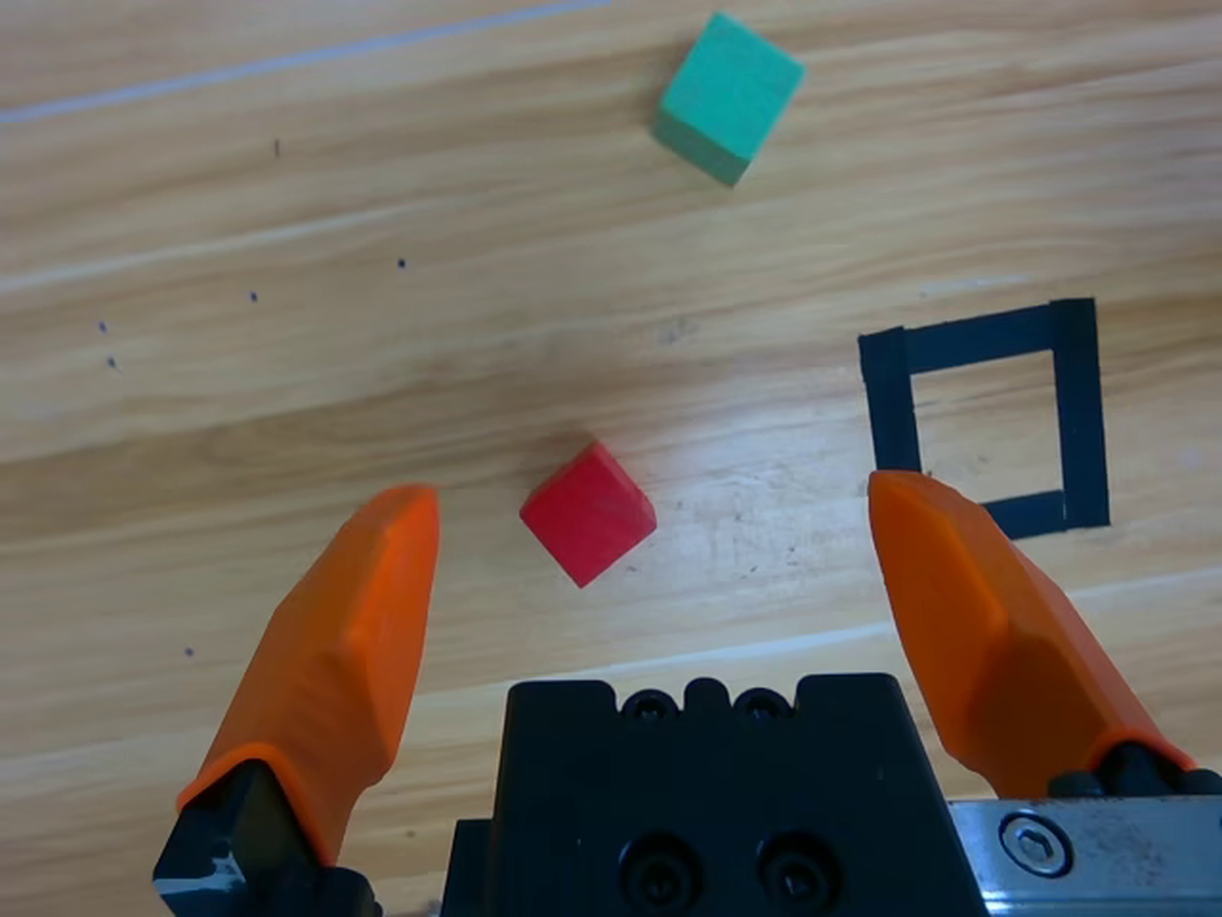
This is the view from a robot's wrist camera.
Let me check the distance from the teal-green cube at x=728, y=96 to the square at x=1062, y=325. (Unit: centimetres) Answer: It comes to 17.7 cm.
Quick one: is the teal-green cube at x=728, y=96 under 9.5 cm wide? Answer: Yes.
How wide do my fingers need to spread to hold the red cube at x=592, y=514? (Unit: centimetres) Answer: Approximately 4.2 cm.
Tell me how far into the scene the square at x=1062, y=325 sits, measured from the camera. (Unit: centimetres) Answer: 32.3 cm from the camera.
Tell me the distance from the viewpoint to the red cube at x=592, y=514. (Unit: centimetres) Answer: Estimated at 29.7 cm.
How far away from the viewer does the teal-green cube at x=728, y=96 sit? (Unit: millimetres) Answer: Its depth is about 273 mm.
